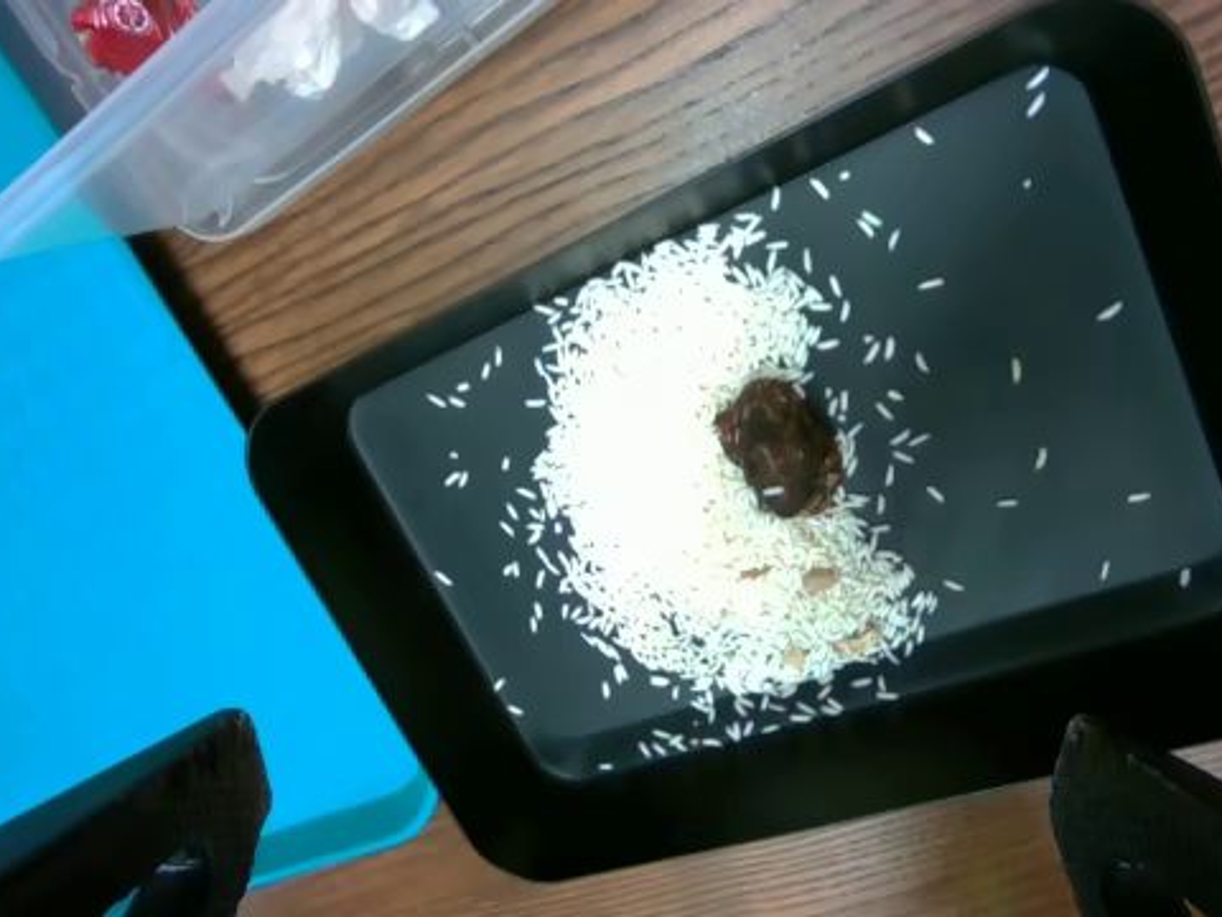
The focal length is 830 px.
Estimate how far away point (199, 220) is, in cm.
26.3
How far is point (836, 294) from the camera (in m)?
0.23
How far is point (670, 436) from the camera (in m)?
0.26
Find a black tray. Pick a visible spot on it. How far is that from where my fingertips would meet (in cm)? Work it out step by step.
Where the fingertips would meet: pixel (653, 758), depth: about 9.5 cm
Black tray: pixel (1202, 661), depth: about 23.7 cm
Forward = object depth - fingertip depth = 23.7 - 9.5 = 14.2 cm
Right of the fingertips: about 15.9 cm
Down from the fingertips: about 2.5 cm
Distance = sqrt(forward^2 + right^2 + down^2) = sqrt(14.2^2 + 15.9^2 + 2.5^2) = 21.5 cm
